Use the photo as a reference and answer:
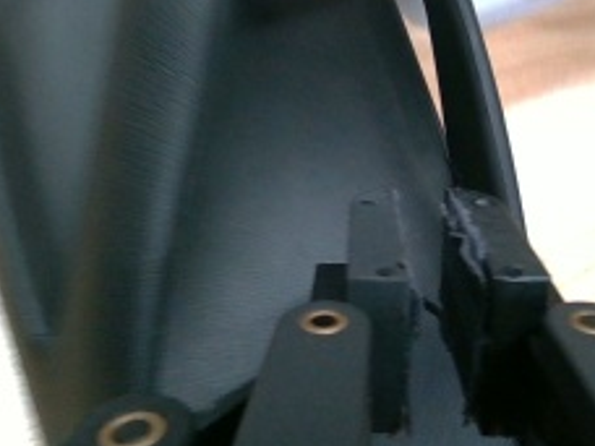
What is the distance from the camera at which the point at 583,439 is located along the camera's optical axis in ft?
0.190

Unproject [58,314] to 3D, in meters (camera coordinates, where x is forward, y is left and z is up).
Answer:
(0.118, 0.047, -0.018)

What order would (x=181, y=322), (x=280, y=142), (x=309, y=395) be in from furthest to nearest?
(x=280, y=142), (x=181, y=322), (x=309, y=395)

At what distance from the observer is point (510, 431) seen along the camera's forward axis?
0.081 m

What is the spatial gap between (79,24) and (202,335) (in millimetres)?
80

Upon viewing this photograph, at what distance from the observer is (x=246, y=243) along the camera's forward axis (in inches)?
5.22

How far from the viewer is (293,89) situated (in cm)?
15.0

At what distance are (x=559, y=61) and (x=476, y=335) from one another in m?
0.147

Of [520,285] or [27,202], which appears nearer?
[520,285]

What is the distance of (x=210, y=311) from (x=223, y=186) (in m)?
0.030

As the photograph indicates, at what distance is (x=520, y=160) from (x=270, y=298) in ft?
0.310

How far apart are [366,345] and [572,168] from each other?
0.451 feet

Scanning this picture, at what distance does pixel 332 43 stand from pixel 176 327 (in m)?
0.090

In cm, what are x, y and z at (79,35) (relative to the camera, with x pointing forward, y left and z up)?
(14.0, 5.1, 4.4)

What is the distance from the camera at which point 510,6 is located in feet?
0.594

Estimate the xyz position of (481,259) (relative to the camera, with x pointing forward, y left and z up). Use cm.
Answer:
(8.1, -2.7, -0.5)

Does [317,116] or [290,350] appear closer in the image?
[290,350]

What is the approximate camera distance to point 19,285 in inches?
5.27

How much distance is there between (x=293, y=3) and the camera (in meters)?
0.168

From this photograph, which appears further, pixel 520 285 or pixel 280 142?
pixel 280 142

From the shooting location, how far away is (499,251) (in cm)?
8.0

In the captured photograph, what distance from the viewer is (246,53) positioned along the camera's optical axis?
15.0cm

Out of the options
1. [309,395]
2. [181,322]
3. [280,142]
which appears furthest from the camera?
[280,142]
